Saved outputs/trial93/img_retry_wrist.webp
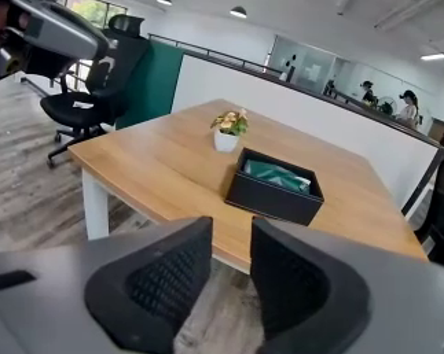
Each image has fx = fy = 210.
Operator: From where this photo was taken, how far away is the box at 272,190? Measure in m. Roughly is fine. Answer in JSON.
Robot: {"answer_m": 0.46}
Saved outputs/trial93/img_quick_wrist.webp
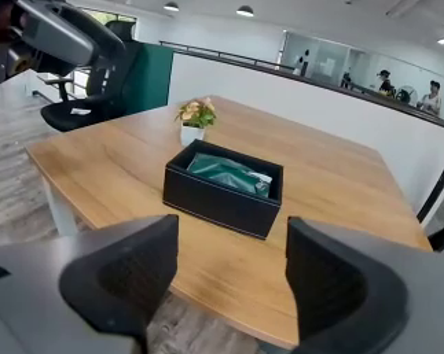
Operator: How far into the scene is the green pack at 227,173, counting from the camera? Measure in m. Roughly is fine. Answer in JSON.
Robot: {"answer_m": 0.39}
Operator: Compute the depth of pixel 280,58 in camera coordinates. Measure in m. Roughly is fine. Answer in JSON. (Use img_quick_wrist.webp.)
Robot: {"answer_m": 5.49}
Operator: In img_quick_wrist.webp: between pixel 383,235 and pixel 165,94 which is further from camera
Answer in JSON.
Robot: {"answer": "pixel 165,94"}
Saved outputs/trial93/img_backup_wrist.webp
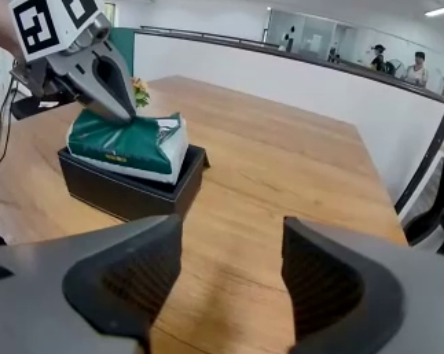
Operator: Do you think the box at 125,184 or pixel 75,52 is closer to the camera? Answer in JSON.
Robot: {"answer": "pixel 75,52"}
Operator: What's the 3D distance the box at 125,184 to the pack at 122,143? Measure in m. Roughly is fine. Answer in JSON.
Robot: {"answer_m": 0.06}
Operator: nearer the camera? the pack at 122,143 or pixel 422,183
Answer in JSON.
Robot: {"answer": "pack at 122,143"}
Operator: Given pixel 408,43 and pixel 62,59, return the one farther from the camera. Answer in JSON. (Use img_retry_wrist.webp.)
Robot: {"answer": "pixel 408,43"}
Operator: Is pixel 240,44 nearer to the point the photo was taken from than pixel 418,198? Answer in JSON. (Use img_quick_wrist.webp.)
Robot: {"answer": false}
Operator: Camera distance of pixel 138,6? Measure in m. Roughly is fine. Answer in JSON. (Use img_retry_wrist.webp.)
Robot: {"answer_m": 5.02}
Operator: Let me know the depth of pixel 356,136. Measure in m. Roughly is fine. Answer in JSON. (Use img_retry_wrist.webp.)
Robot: {"answer_m": 1.10}
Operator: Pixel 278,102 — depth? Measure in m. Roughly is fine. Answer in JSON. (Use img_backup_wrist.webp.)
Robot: {"answer_m": 0.98}
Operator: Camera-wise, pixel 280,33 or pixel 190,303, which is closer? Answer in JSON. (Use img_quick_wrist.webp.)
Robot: {"answer": "pixel 190,303"}
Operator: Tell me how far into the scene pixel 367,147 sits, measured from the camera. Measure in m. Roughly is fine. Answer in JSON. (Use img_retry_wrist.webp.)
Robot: {"answer_m": 1.11}
